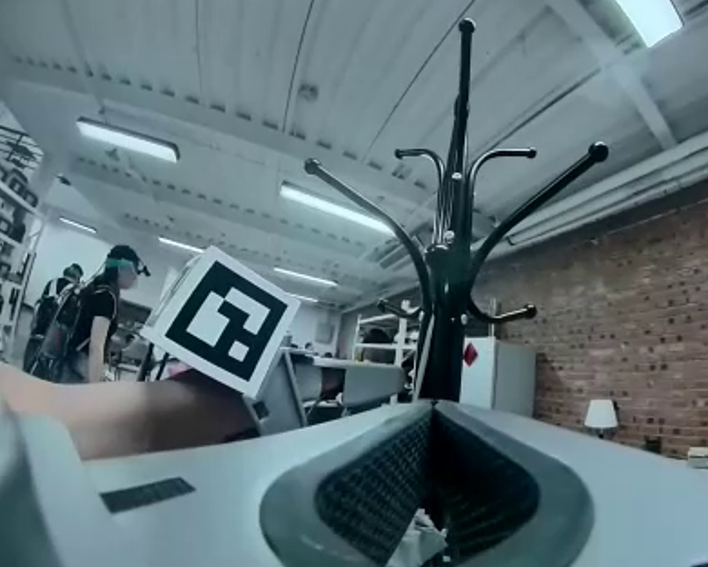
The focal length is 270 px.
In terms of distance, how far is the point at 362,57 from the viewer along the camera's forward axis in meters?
1.38

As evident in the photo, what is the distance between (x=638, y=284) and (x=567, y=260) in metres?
0.68

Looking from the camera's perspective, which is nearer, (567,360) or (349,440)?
(349,440)

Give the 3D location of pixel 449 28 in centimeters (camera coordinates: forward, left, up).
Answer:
(103.5, -40.8, 133.5)

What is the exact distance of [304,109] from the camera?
1922mm

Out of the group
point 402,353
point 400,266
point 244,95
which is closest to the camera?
point 244,95

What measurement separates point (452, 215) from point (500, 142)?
1.89m

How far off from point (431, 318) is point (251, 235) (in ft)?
15.68

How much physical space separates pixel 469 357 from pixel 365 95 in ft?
6.99

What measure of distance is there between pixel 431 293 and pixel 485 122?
6.057 ft

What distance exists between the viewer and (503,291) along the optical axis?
2588mm

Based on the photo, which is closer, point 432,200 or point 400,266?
point 432,200

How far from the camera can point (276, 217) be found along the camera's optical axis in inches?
156.42

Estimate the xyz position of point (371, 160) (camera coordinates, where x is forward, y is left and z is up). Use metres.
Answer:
(2.325, -0.118, 1.087)

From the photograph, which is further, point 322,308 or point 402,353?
point 322,308

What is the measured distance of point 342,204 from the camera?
250.4 centimetres

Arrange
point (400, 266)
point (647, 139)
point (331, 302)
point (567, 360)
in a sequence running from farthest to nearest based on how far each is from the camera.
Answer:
point (331, 302) → point (400, 266) → point (567, 360) → point (647, 139)

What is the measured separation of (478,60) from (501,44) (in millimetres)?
168

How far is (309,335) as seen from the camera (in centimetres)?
577.6

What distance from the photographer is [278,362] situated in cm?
16.6

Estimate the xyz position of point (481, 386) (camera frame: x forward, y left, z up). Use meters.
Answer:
(1.864, -0.930, -0.802)

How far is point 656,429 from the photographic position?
3.038 feet

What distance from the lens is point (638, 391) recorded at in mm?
1108
